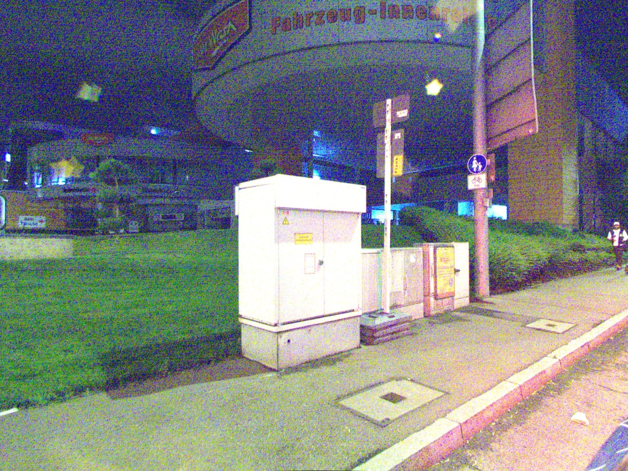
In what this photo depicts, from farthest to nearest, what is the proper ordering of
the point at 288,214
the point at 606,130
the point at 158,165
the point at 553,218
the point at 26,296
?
the point at 158,165 > the point at 606,130 > the point at 553,218 > the point at 26,296 > the point at 288,214

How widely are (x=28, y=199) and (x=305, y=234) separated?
63624 millimetres

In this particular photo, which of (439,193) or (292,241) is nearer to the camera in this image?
(292,241)

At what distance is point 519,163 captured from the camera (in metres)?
25.5

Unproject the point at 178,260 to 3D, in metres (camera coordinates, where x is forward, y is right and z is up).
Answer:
(8.21, -2.83, -0.51)

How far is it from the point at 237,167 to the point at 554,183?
40103 millimetres

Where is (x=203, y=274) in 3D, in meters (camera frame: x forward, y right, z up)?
(7.30, -2.05, -0.70)

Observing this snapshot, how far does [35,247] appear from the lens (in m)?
6.97

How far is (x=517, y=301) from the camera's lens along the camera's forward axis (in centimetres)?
762

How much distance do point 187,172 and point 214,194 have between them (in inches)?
457

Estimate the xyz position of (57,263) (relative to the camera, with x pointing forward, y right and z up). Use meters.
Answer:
(6.29, -4.08, -0.44)

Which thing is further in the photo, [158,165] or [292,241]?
[158,165]

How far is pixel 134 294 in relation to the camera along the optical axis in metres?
5.69

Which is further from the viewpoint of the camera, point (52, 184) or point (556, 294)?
point (52, 184)

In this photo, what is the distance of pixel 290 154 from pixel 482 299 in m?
39.8

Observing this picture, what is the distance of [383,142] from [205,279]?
3.91 m

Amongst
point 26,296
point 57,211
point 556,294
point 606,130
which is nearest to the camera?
point 26,296

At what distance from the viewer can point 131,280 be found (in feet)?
20.3

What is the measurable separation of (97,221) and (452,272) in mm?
10386

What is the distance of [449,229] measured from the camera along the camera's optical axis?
39.4 ft

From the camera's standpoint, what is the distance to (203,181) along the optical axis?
205 feet

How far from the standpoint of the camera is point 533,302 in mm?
7462

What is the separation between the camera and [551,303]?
292 inches
